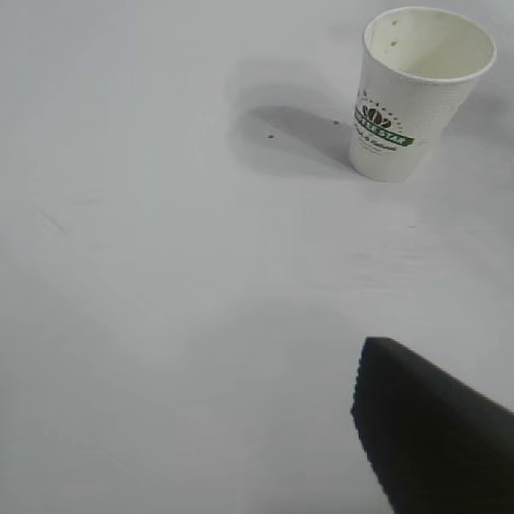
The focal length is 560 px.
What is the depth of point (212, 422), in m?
0.35
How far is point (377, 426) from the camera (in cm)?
11.5
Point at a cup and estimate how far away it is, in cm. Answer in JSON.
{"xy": [426, 54], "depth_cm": 42.6}
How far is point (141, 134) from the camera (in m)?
0.50
